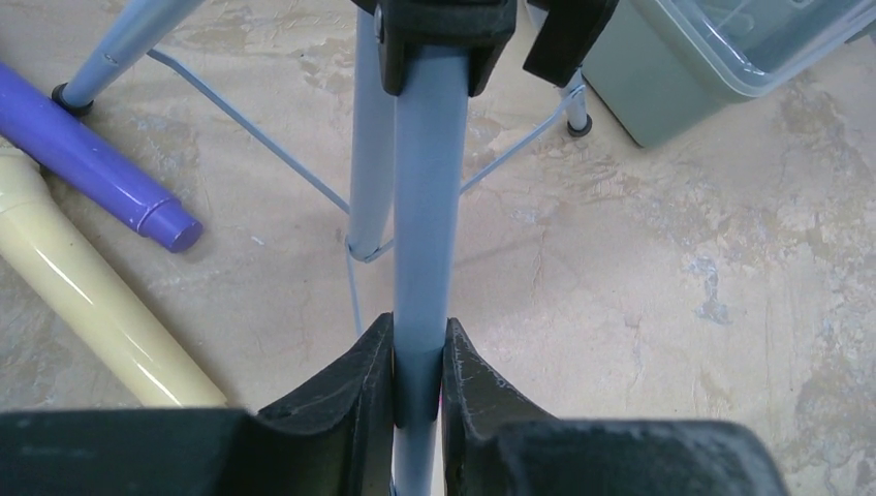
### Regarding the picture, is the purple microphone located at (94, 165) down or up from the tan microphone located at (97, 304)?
up

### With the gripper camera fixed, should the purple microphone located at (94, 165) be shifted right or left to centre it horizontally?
right

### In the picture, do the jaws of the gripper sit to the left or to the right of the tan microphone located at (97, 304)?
right

